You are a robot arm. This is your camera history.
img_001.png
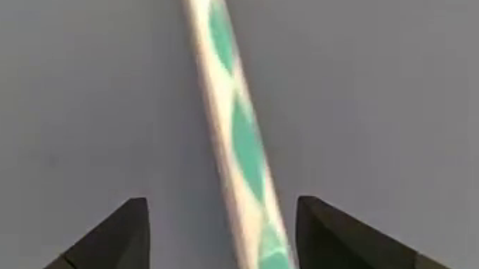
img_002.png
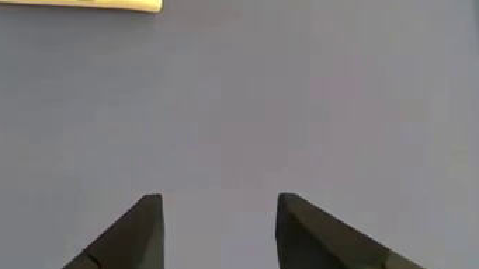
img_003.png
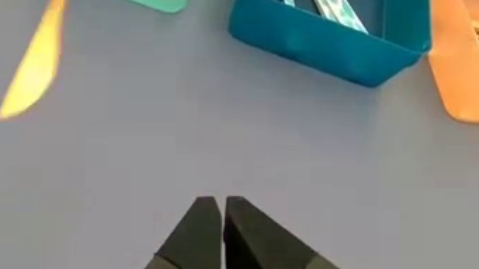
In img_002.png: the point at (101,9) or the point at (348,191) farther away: The point at (348,191)
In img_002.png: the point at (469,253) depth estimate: 346 millimetres
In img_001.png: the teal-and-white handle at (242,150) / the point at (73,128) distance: 47 millimetres
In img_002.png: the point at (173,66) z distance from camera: 272 millimetres
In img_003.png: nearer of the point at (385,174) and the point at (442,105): The point at (385,174)
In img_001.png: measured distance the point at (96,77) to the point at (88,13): 18 millimetres
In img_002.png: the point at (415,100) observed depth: 350 millimetres
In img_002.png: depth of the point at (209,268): 259 millimetres
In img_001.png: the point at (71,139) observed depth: 123 millimetres
